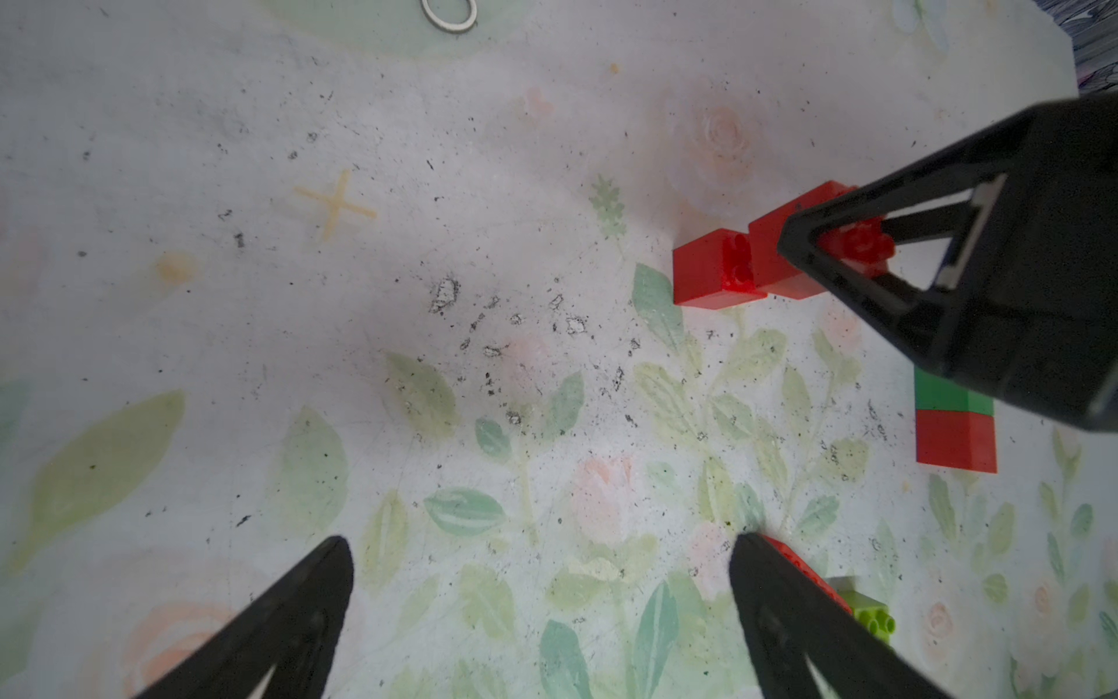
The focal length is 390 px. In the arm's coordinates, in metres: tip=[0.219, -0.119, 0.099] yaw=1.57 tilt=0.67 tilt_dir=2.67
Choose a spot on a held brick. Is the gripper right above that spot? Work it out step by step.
Held brick: at (767, 249)
Spot straight below the gripper: (479, 476)
Error right in the image ≈ 0.122 m
Error up in the image ≈ 0.098 m
Image right, in the arm's axes = (cos(yaw), sin(yaw)) = (cos(1.57), sin(1.57)) = (0.001, 1.000)
Image up, in the arm's axes = (-sin(yaw), cos(yaw)) = (-1.000, 0.001)
Move = error right · image right + error up · image up = 0.122 · (0.001, 1.000) + 0.098 · (-1.000, 0.001) = (-0.098, 0.122) m
Target = tip + move = (0.219, -0.119) + (-0.098, 0.122) = (0.121, 0.003) m
Length of the move = √((-0.098)² + 0.122²) = 0.156 m
Lined up (within 0.02 m)? 0.156 ≥ 0.02, so no
